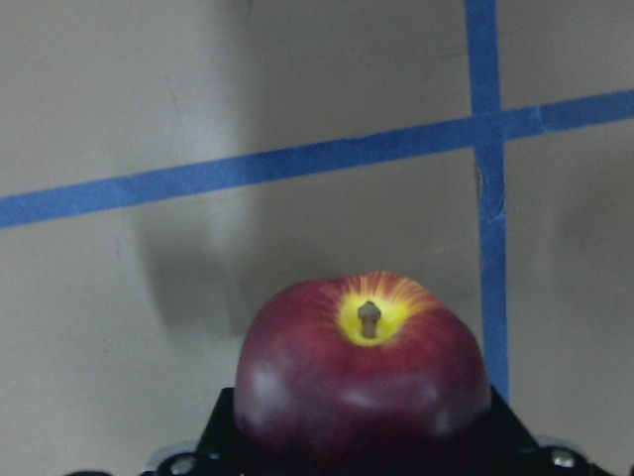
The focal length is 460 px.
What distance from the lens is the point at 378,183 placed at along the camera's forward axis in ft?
0.528

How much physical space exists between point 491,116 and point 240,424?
0.128 metres

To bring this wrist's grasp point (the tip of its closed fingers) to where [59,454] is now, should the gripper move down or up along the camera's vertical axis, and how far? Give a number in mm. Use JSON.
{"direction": "down", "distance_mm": 28}

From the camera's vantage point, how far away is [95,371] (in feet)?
0.568

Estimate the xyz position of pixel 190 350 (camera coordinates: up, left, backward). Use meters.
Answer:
(-0.042, 0.049, -0.174)

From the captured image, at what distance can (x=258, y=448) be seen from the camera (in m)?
0.127

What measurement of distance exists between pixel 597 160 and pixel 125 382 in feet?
0.635

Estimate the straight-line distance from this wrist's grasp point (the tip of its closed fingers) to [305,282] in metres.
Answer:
0.046

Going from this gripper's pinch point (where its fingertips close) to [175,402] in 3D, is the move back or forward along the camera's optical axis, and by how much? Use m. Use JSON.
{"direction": "forward", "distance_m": 0.020}

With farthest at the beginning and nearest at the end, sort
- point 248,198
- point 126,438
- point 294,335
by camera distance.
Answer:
point 126,438 > point 248,198 > point 294,335

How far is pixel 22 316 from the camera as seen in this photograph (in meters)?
0.164

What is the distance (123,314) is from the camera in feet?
0.549

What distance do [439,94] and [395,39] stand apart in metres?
0.023

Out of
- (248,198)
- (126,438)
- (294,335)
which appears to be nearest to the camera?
(294,335)

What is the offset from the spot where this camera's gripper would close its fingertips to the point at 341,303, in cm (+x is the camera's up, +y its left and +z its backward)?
(3.7, 0.5, 1.2)

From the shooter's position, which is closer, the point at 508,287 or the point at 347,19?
the point at 347,19

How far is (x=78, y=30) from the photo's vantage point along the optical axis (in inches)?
5.43

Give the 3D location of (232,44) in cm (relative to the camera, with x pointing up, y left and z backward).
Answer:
(6.1, 2.7, -14.3)

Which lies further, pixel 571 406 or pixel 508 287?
pixel 571 406

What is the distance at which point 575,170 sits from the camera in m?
0.165

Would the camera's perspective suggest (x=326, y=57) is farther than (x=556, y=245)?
No

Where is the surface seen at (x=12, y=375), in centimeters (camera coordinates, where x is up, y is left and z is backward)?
(-5.1, 11.5, -17.1)

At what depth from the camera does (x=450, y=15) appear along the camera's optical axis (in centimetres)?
14.6

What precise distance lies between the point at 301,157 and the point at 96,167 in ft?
0.221

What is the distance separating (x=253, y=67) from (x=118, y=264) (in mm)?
82

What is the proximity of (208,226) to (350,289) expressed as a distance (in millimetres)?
54

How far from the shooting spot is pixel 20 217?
0.504 feet
